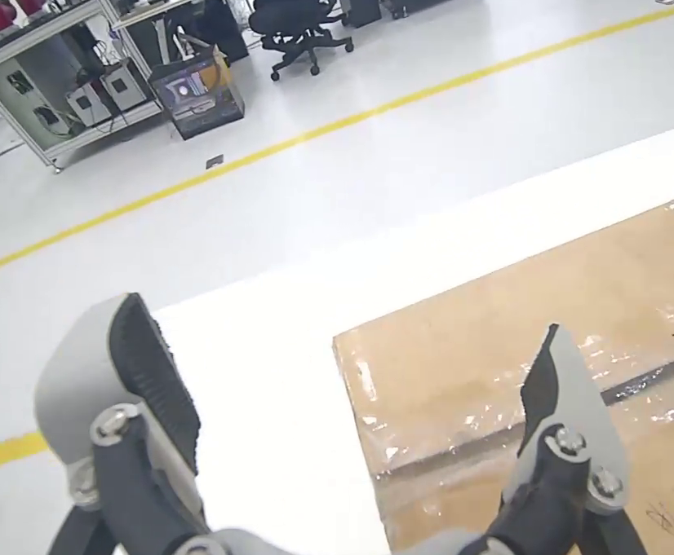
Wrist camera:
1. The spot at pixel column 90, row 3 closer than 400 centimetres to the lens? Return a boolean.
true
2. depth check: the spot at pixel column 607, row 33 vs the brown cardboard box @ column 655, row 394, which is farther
the spot at pixel column 607, row 33
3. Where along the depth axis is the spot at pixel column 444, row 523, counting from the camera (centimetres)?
about 19.2 centimetres
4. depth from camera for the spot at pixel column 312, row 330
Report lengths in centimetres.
about 52.9 centimetres
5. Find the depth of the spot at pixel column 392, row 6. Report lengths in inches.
about 123.6 inches
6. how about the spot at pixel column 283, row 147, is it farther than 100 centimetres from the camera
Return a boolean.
true
